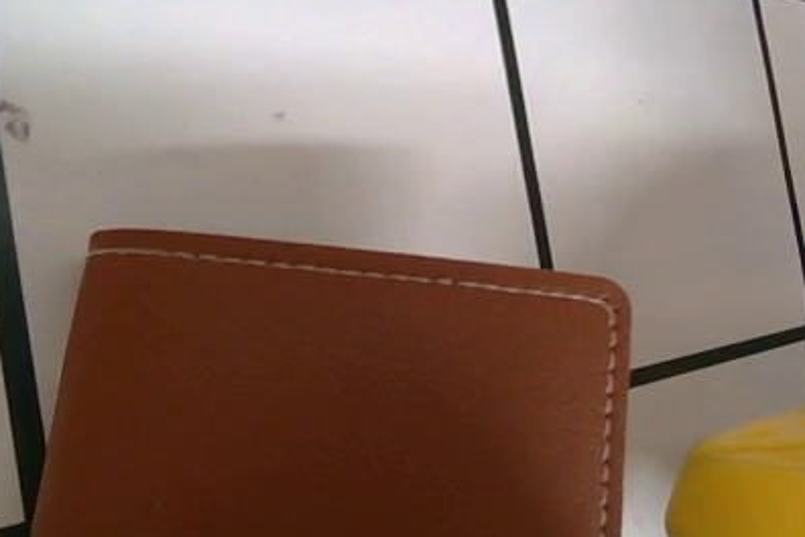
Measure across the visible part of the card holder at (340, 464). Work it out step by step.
Actual size ~ 7.1 cm
Edges: (38, 504), (621, 524)
Size in pixels = sqrt((621 - 38)**2 + (524 - 504)**2) = 583 px
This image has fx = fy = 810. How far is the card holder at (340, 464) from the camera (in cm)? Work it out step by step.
Distance = focal length * actual size / size in pixels = 810 * 7.1 / 583 = 9.9 cm
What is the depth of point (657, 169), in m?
0.191
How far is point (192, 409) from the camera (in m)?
0.096
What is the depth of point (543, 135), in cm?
17.0
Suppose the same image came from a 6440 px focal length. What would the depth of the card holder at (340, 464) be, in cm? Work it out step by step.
Distance = focal length * actual size / size in pixels = 6440 * 7.1 / 583 = 78.4 cm
